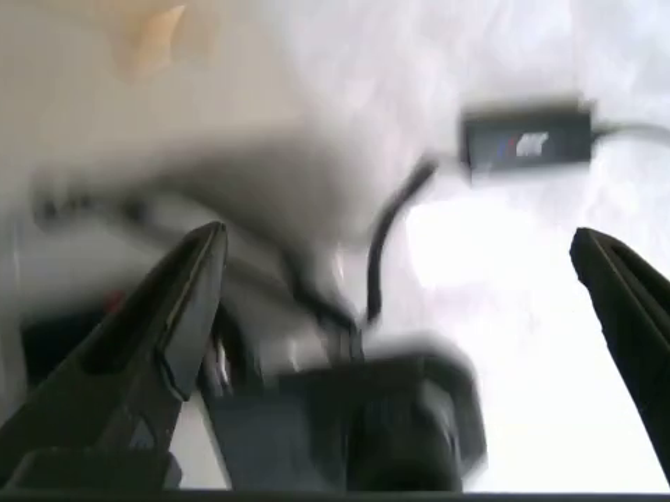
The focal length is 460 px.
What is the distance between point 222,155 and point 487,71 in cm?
43.4

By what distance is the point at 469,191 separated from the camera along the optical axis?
28.18 inches

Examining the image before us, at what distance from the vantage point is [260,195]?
769 millimetres

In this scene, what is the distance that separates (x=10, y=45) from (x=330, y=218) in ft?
1.837

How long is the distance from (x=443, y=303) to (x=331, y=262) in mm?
206

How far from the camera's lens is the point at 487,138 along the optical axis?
0.678 meters

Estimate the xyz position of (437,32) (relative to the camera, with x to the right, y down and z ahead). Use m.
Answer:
(0.151, -0.320, 0.655)

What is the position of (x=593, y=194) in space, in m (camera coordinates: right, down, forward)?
(0.416, -0.091, 0.700)

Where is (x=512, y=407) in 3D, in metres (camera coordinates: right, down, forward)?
(0.330, 0.290, 0.818)

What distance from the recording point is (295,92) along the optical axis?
0.704 m

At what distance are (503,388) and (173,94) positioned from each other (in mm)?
748

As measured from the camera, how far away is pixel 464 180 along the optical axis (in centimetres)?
71.4

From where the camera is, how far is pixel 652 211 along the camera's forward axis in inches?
27.52

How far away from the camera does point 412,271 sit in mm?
764

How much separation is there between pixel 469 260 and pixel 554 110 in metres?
0.266

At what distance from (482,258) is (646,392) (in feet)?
2.218

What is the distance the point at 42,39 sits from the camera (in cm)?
73.1

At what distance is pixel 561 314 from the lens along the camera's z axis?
2.489 ft
